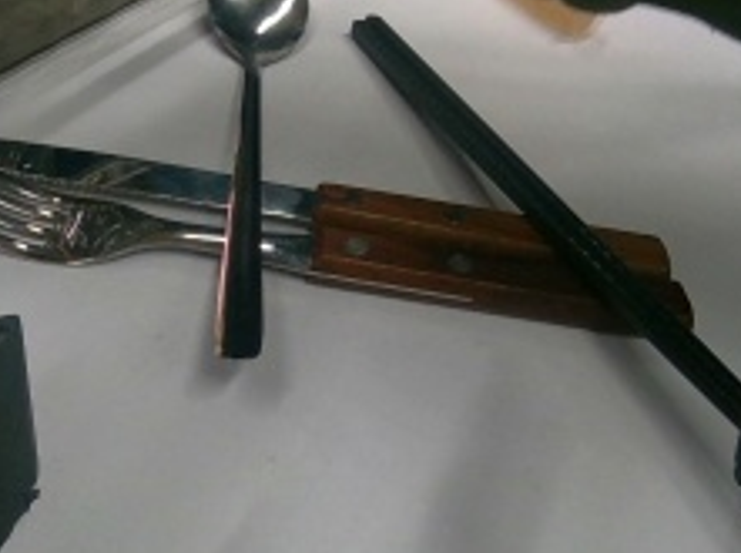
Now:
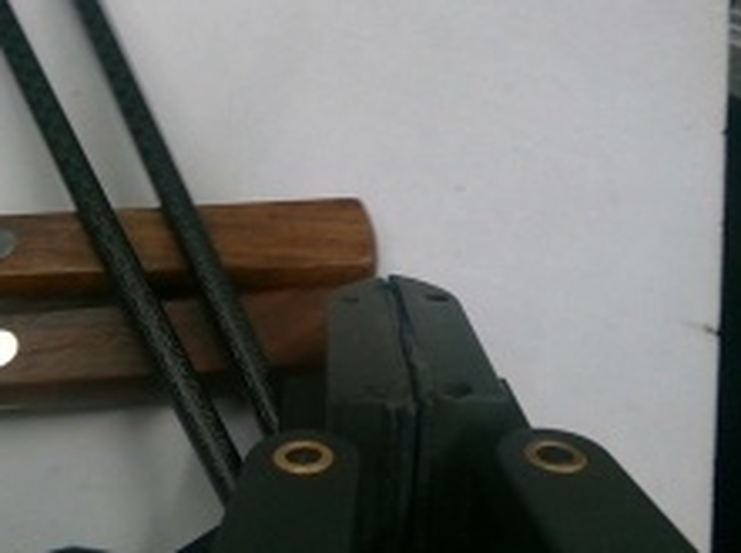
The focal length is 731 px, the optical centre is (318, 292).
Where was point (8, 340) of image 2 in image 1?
[466, 260]
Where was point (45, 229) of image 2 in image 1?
[480, 215]
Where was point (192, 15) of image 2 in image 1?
[532, 136]
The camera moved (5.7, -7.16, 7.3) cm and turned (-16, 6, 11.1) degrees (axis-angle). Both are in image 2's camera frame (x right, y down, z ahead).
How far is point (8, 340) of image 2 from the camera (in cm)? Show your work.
Same point in image 1: (466, 260)
Lens distortion: small
With the camera's turn undone = (466, 260) rotated by (16, -6, -11.1) degrees = (364, 28)
Shift in x = 364 - 8 = 356 px
Pixels from centre = 364 - 318 = 46 px
Depth = (focal length · move right - pixels from centre · move ahead) / shift = (731 · 5.7 - 46 · 7.3) / 356 = (4166.7 - 335.8) / 356 = 3830.9 / 356 = 10.8 cm
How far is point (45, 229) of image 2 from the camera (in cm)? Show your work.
Same point in image 1: (480, 215)
Lens distortion: small
With the camera's turn undone = (480, 215) rotated by (16, -6, -11.1) degrees = (371, -24)
Shift in x = 371 - 45 = 326 px
Pixels from centre = 371 - 318 = 53 px
Depth = (focal length · move right - pixels from centre · move ahead) / shift = (731 · 5.7 - 53 · 7.3) / 326 = (4166.7 - 386.9) / 326 = 3779.8 / 326 = 11.6 cm
